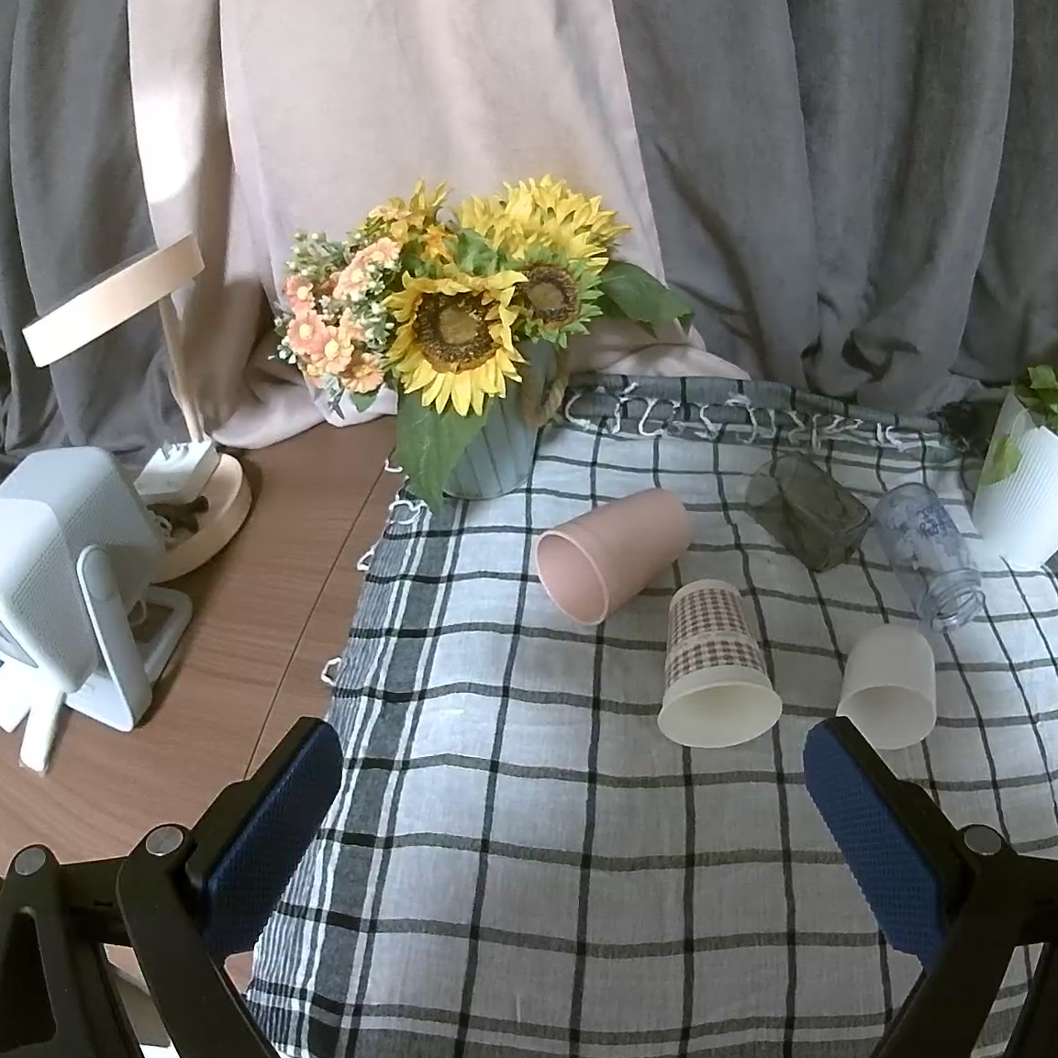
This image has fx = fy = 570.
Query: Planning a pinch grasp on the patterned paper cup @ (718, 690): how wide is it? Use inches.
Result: About 2.4 inches
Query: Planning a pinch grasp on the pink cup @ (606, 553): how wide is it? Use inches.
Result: About 2.6 inches
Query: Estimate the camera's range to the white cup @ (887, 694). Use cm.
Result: About 30.8 centimeters
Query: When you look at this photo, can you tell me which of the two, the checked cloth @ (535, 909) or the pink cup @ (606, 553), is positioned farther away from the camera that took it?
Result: The pink cup
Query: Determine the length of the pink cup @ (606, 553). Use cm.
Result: About 12.3 centimeters
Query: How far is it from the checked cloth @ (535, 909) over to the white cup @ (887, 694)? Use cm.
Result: About 24.9 centimeters
